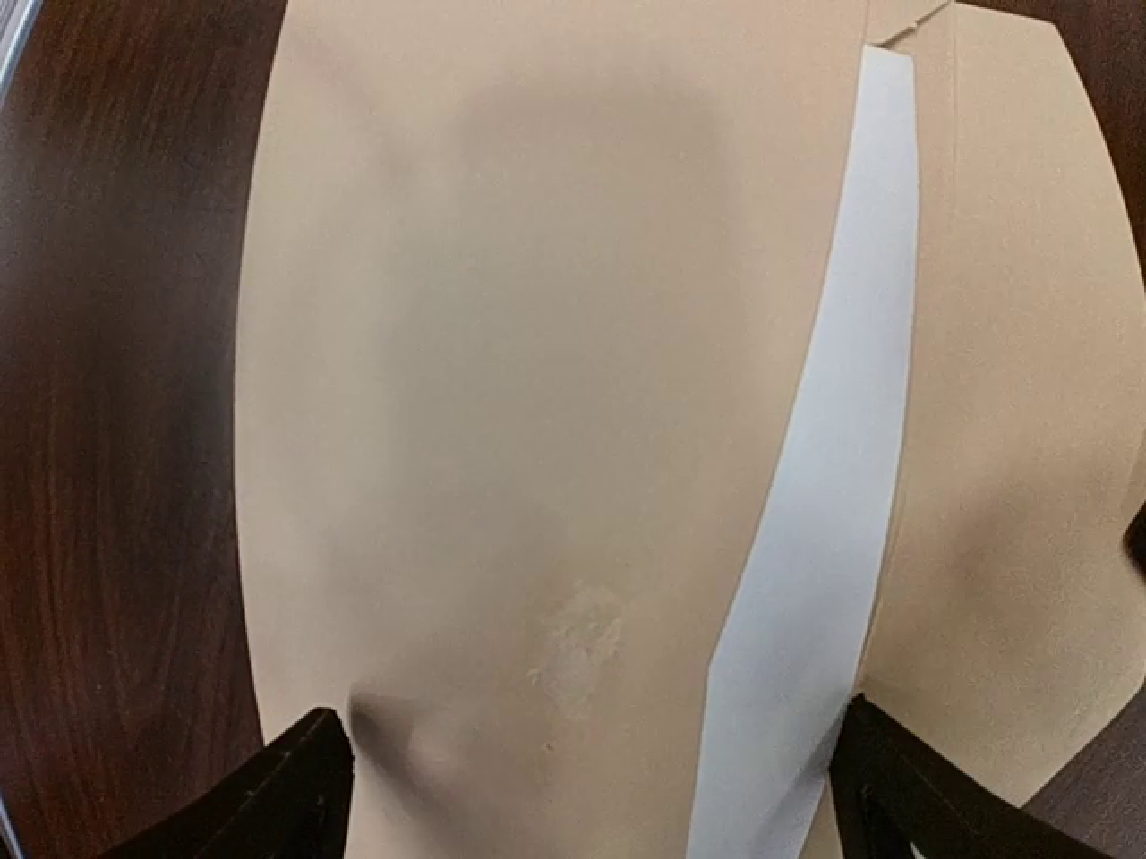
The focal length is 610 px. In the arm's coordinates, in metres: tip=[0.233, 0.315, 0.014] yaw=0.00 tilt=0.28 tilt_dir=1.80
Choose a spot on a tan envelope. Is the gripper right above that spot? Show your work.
Tan envelope: at (539, 228)
Going straight down, the gripper lands at: (592, 743)
Error right in the image ≈ -0.005 m
Error up in the image ≈ 0.082 m
Image right, in the arm's axes = (cos(yaw), sin(yaw)) = (cos(0.00), sin(0.00)) = (1.000, 0.000)
Image up, in the arm's axes = (-sin(yaw), cos(yaw)) = (0.000, 1.000)
Move = error right × image right + error up × image up = -0.005 × (1.000, 0.000) + 0.082 × (0.000, 1.000) = (-0.005, 0.082) m
Target = tip + move = (0.233, 0.315) + (-0.005, 0.082) = (0.228, 0.397) m
Length of the move = √((-0.005)² + 0.082²) = 0.082 m
Lined up (within 0.02 m)? 0.082 ≥ 0.02, so no
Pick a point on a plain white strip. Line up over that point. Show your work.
Plain white strip: at (785, 663)
Going straight down, the gripper lands at: (592, 743)
Error right in the image ≈ 0.031 m
Error up in the image ≈ 0.016 m
Image right, in the arm's axes = (cos(yaw), sin(yaw)) = (cos(0.00), sin(0.00)) = (1.000, 0.000)
Image up, in the arm's axes = (-sin(yaw), cos(yaw)) = (0.000, 1.000)
Move = error right × image right + error up × image up = 0.031 × (1.000, 0.000) + 0.016 × (0.000, 1.000) = (0.031, 0.016) m
Target = tip + move = (0.233, 0.315) + (0.031, 0.016) = (0.264, 0.331) m
Length of the move = √(0.031² + 0.016²) = 0.035 m
Already lined up (within 0.02 m)? 0.035 ≥ 0.02, so no
